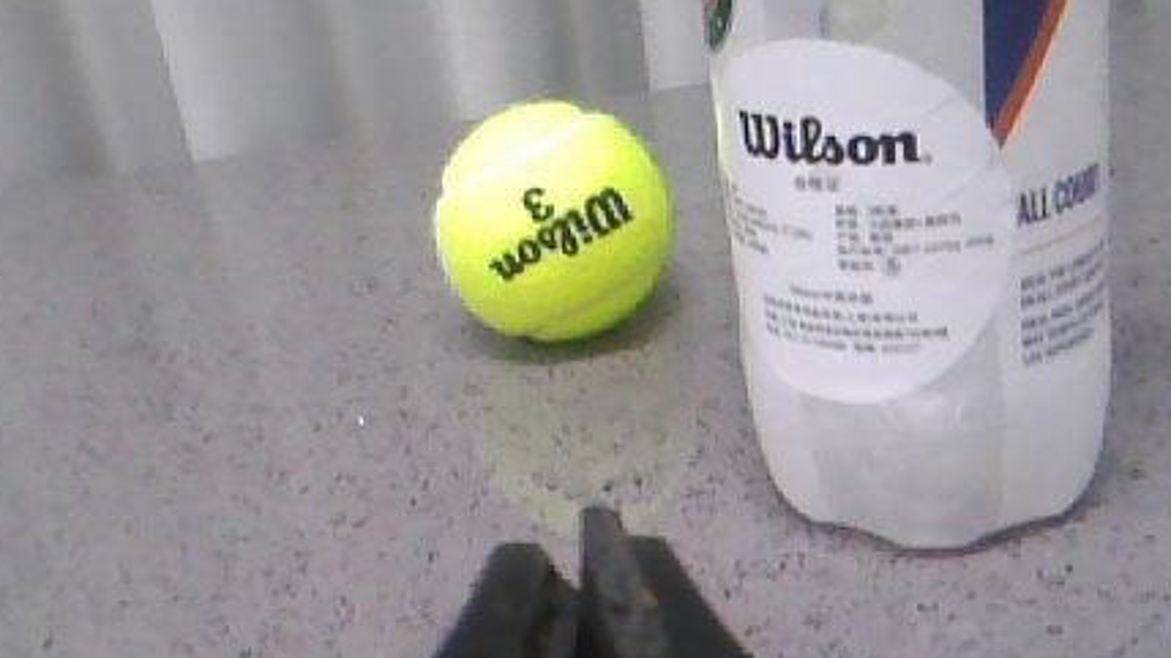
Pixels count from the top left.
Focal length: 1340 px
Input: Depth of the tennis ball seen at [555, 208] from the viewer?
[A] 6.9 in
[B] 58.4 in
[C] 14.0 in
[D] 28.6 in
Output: [C] 14.0 in
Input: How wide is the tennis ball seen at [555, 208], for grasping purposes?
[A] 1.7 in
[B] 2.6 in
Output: [B] 2.6 in
